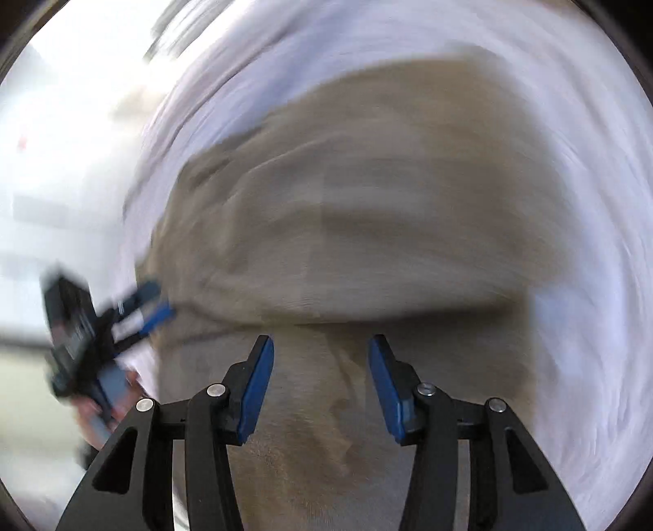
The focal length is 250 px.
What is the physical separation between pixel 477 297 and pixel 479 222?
4.1 centimetres

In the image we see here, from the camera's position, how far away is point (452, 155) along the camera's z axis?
0.127 m

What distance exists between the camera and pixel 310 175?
0.179 m

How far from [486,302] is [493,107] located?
130 mm

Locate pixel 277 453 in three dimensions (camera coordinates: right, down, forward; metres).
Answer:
(-0.033, 0.127, 0.147)

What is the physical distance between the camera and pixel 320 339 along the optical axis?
6.02 inches

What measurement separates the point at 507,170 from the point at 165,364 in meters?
0.382

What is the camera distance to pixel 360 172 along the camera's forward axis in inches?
6.19

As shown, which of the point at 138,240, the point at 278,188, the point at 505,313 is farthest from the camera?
the point at 138,240

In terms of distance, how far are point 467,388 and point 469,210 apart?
0.096 m

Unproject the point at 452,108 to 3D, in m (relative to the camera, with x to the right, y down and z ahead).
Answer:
(0.090, -0.118, 0.128)

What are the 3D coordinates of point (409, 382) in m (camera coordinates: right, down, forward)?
(0.031, 0.037, 0.081)

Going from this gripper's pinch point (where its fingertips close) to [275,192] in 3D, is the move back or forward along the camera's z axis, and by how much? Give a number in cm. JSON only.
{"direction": "forward", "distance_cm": 6.4}

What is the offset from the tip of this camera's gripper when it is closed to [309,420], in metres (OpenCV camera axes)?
(-0.010, 0.054, 0.012)

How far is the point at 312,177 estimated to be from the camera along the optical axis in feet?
0.581

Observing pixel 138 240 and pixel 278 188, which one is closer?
pixel 278 188

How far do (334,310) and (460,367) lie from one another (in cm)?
8.1

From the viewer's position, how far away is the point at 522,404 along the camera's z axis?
0.087 m

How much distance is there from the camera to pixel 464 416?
0.213 ft

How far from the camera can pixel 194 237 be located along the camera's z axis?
0.816ft

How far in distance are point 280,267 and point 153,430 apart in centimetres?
13.8

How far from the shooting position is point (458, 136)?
0.125m

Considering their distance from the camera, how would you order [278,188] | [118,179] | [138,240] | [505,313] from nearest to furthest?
[505,313] → [278,188] → [138,240] → [118,179]

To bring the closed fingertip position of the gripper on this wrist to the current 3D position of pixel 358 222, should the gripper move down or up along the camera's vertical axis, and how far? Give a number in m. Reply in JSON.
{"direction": "up", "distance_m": 0.070}

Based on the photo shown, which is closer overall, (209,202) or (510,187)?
(510,187)

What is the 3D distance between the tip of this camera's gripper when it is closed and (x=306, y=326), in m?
0.033

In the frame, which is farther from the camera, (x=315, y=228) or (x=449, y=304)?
(x=315, y=228)
